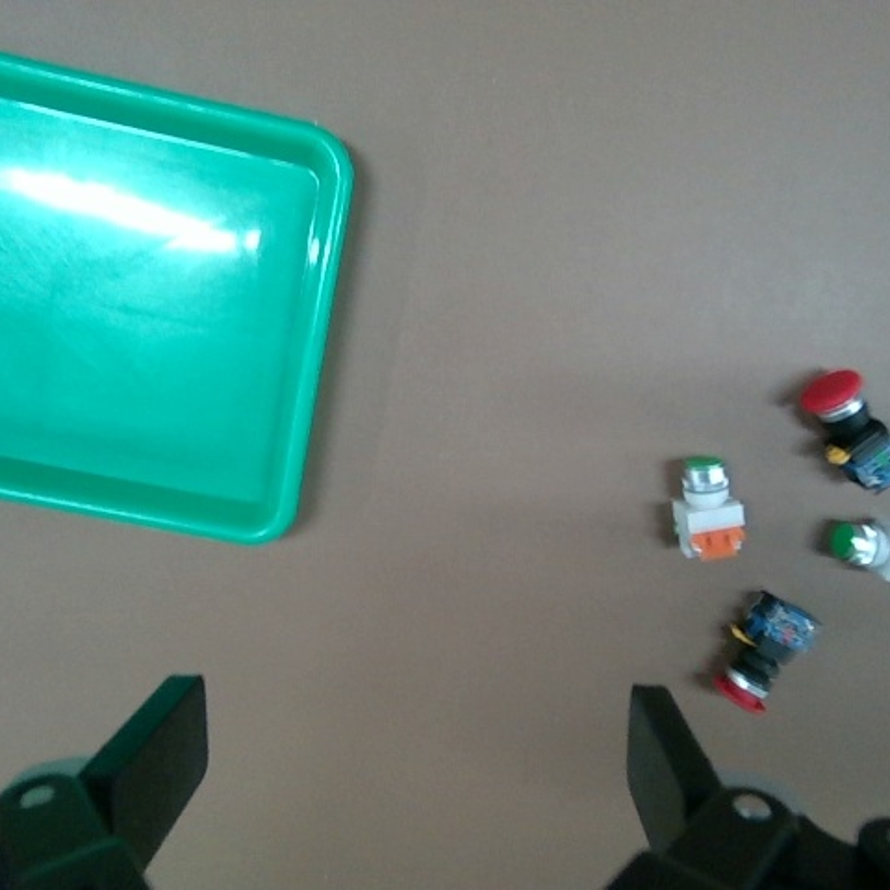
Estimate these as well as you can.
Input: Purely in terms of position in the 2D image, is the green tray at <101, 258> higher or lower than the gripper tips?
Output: higher
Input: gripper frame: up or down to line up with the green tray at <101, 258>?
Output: up
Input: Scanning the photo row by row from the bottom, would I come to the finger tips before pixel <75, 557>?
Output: yes
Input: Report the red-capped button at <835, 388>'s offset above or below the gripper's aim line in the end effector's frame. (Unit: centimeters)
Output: up: 7.7
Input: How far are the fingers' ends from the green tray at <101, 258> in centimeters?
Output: 38.1
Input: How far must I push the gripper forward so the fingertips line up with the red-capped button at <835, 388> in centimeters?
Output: 29.2
